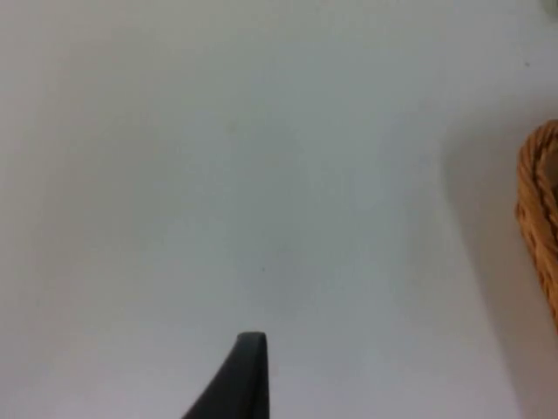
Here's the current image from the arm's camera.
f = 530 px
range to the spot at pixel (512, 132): 38.3 centimeters.
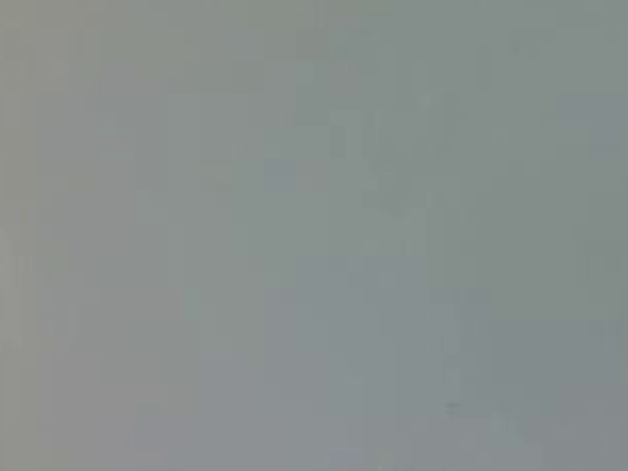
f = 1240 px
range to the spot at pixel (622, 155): 53.1 centimeters.
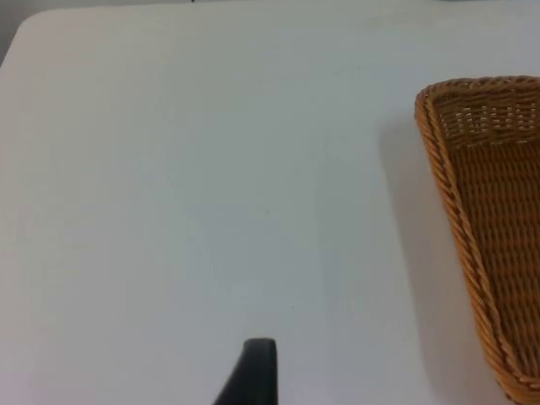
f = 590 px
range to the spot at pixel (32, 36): 74.4 centimeters.
